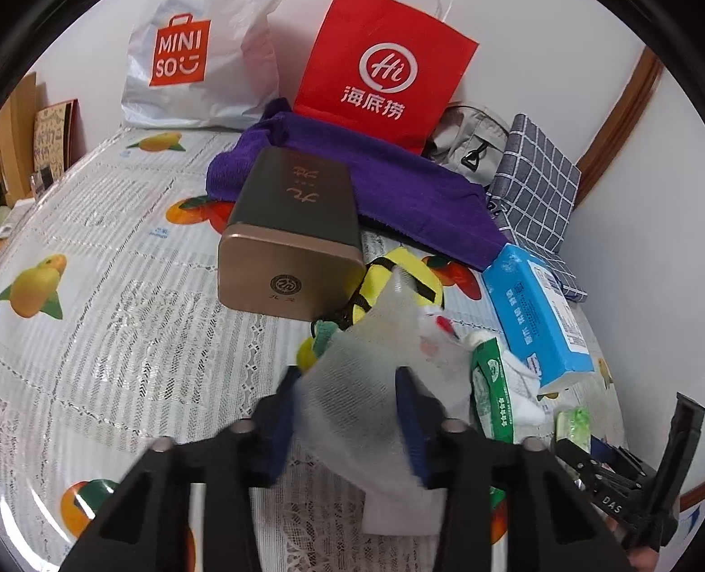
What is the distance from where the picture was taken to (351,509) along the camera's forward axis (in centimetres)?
11.4

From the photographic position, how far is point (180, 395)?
120 mm

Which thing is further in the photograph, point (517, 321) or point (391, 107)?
point (391, 107)

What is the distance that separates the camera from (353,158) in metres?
0.379

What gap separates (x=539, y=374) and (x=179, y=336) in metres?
0.287

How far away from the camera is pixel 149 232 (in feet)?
0.584

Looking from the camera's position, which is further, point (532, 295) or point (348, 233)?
point (532, 295)

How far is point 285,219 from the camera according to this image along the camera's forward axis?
14.6cm

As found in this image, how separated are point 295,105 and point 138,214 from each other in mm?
298

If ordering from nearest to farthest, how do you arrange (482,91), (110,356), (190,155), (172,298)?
1. (110,356)
2. (172,298)
3. (190,155)
4. (482,91)

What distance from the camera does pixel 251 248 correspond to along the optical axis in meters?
0.133

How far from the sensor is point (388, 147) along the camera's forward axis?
40.6 cm

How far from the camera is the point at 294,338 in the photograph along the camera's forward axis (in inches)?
6.80

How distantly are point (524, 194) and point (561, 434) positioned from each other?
390mm

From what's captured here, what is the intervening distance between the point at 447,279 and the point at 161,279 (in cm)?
26.1

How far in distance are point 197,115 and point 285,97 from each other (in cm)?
13.8

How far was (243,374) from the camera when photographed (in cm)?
14.4

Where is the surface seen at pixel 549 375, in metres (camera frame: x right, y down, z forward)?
(0.176, 0.076, 0.192)

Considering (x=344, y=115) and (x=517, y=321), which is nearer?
(x=517, y=321)

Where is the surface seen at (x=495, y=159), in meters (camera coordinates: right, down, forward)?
(0.261, -0.235, 0.420)

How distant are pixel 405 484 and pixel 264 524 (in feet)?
0.245

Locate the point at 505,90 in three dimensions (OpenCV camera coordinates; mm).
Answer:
(327, -425, 417)

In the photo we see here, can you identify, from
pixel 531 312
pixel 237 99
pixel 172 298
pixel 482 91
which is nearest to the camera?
pixel 172 298
